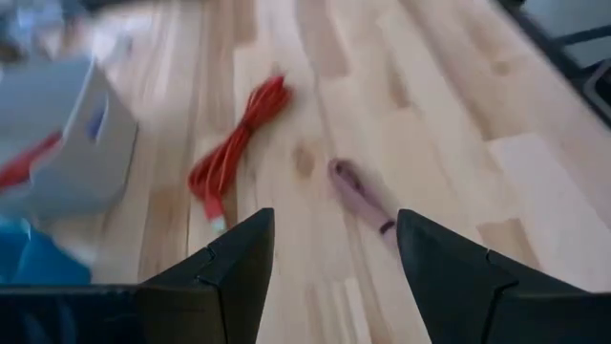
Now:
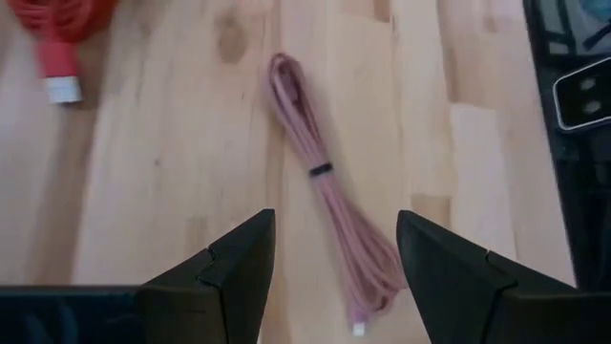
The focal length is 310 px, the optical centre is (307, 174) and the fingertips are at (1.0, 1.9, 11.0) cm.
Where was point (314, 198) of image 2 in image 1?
[389, 249]
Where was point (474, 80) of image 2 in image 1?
[503, 116]
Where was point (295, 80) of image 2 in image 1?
[349, 172]
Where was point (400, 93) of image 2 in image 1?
[437, 150]
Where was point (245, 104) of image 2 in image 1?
[323, 200]
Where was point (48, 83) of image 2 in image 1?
[212, 224]
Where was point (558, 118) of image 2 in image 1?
[608, 111]
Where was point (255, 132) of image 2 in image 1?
[334, 216]
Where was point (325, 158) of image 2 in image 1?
[387, 217]
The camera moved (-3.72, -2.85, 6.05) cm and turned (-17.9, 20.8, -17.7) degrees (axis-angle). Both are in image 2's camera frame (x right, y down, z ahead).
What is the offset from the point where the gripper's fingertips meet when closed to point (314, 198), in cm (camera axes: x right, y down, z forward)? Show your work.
In image 1: (389, 249)
Lens distortion: small
Without the rotation = (389, 249) rotated by (17.9, -20.8, 17.7) degrees = (264, 154)
Shift in x = 264 - 314 = -50 px
Pixels from centre = 264 - 307 = -43 px
Depth = (focal length × move right - pixels from centre × move ahead) / shift = (310 × (-3.72) - (-43) × 6.05) / (-50) = (-1153.2 - (-260.15)) / (-50) = -893.05 / (-50) = 17.9 cm
Right of the camera = (x - centre x) × depth / focal length = (314 - 307) × 17.9 / 310 = 0.4 cm
Down from the camera = (y - centre y) × depth / focal length = (198 - 174) × 17.9 / 310 = 1.4 cm
From the fingertips = (right, down, depth) - fingertips = (0.4, 1.4, 17.9) - (1.0, 1.9, 11.0) = (-0.6, -0.5, 6.9) cm
Between the fingers? no
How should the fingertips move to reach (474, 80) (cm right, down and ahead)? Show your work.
In image 1: (503, 116)
Lens distortion: small
Without the rotation = (503, 116) rotated by (17.9, -20.8, 17.7) degrees = (401, 69)
Shift in x = 401 - 474 = -73 px
Pixels from centre = 401 - 307 = 94 px
Depth = (focal length × move right - pixels from centre × move ahead) / shift = (310 × (-3.72) - 94 × 6.05) / (-73) = (-1153.2 - 568.7) / (-73) = -1721.9 / (-73) = 23.6 cm
Right of the camera = (x - centre x) × depth / focal length = (474 - 307) × 23.6 / 310 = 12.7 cm
Down from the camera = (y - centre y) × depth / focal length = (80 - 174) × 23.6 / 310 = -7.2 cm
From the fingertips = (right, down, depth) - fingertips = (12.7, -7.2, 23.6) - (1.0, 1.9, 11.0) = (11.7, -9.1, 12.6) cm
Between the fingers? no
